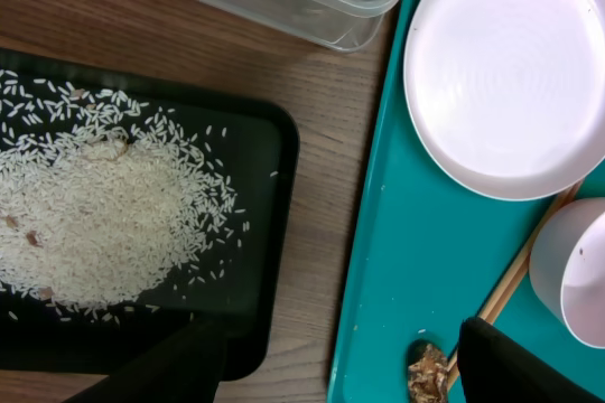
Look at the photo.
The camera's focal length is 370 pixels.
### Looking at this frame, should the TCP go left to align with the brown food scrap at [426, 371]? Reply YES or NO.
NO

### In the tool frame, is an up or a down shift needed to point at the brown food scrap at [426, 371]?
You'd move down.

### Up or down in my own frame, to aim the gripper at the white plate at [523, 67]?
Shift up.

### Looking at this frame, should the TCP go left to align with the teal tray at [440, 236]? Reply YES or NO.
NO

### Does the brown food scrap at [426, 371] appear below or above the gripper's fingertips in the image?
The brown food scrap at [426, 371] appears below the gripper's fingertips in the image.

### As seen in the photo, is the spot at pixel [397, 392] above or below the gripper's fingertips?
In the photo, the spot at pixel [397, 392] is below the gripper's fingertips.

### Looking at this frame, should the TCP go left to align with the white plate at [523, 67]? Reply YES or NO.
NO

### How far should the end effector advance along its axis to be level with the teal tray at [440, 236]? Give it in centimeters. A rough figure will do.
The teal tray at [440, 236] is 18 centimeters ahead.

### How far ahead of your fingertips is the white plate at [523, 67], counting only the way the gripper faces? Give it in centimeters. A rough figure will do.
Around 22 centimeters to go.

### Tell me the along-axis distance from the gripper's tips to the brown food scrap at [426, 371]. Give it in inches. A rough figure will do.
Close to 5 inches.

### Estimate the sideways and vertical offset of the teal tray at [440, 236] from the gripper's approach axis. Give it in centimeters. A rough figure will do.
The gripper should go 8 centimeters right and 8 centimeters down.

